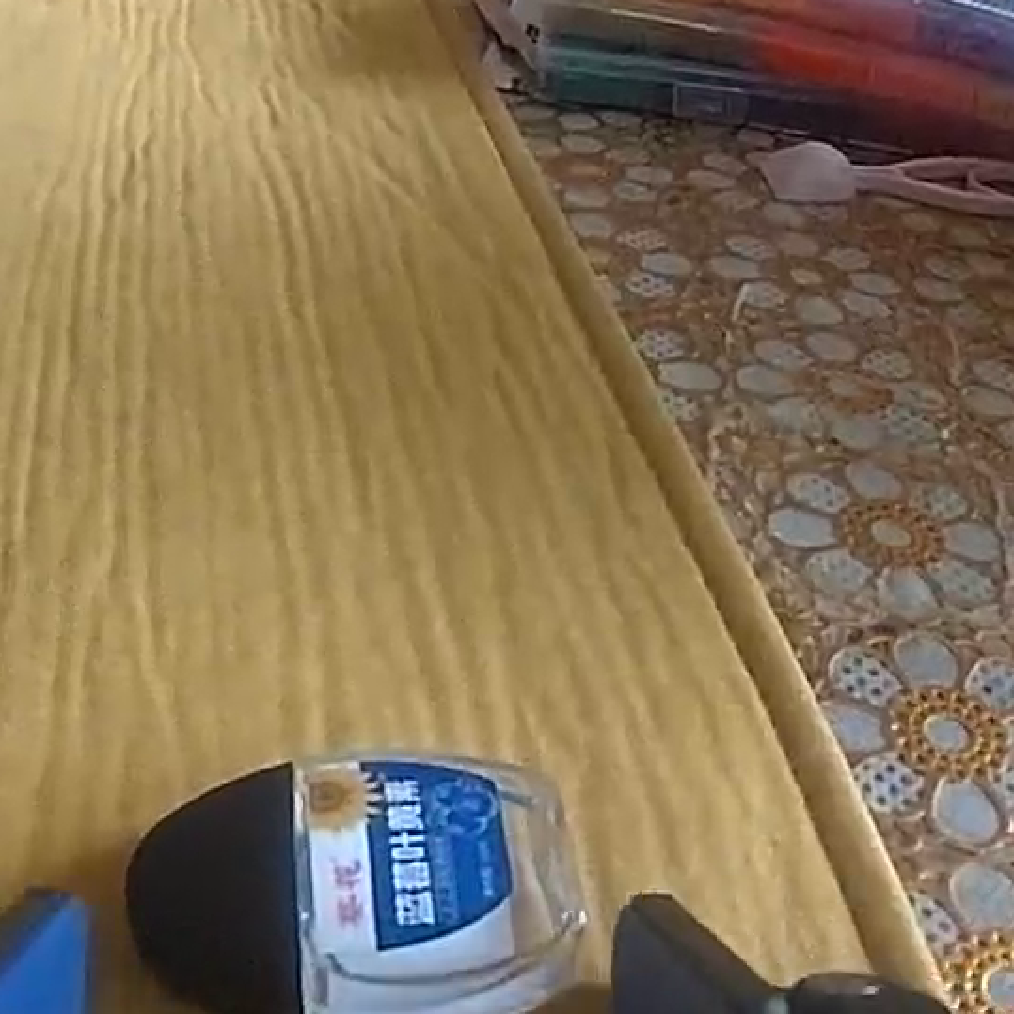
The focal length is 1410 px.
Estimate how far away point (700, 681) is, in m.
0.204
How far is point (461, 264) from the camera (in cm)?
29.4
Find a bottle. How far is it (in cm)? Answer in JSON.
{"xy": [360, 892], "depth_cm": 15.7}
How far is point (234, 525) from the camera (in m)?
0.229
